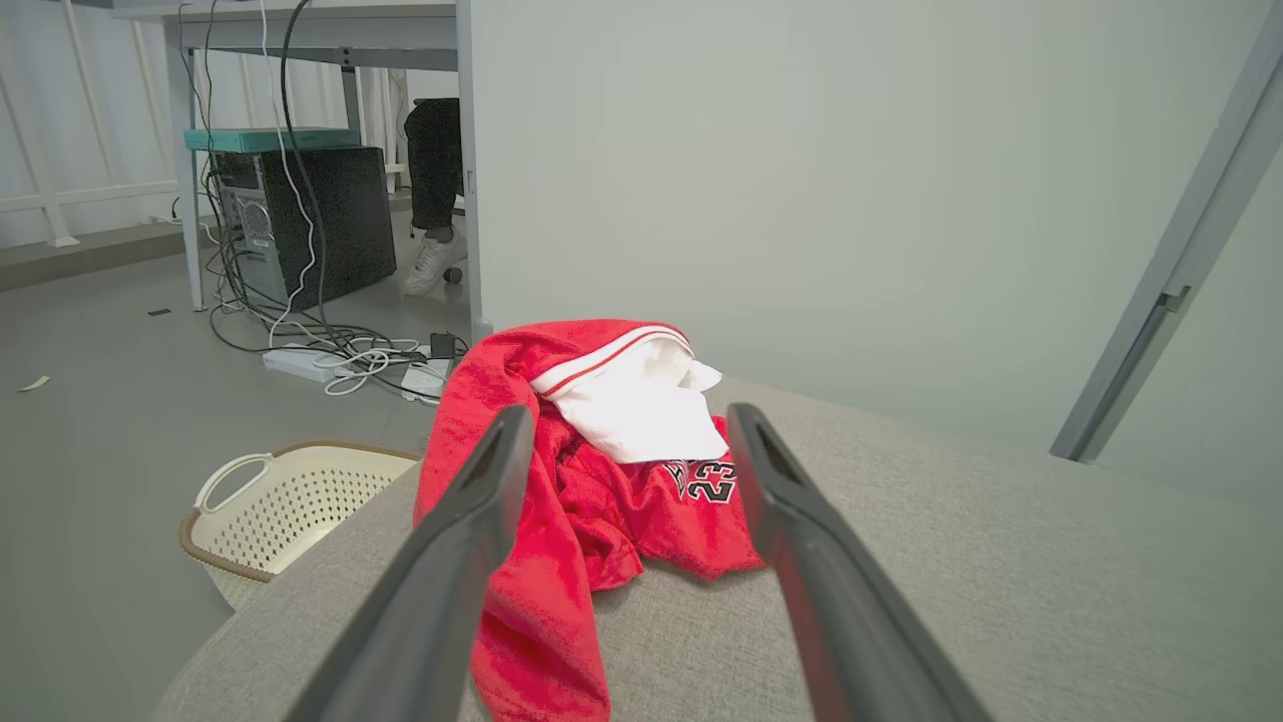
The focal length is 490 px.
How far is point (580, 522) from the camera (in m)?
0.26
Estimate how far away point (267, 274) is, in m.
1.44
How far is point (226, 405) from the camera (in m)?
1.14
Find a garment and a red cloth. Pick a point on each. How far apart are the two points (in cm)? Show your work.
Garment: at (434, 141), depth ≈ 161.8 cm
Red cloth: at (612, 512), depth ≈ 27.7 cm
Gap across the image ≈ 111.1 cm
Depth gap = 161.8 - 27.7 = 134.1 cm
Distance = √(gap across the image² + depth gap²) = √(111.1² + 134.1²) = 174.1 cm
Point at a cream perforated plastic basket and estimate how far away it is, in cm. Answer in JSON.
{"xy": [247, 534], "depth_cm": 67.8}
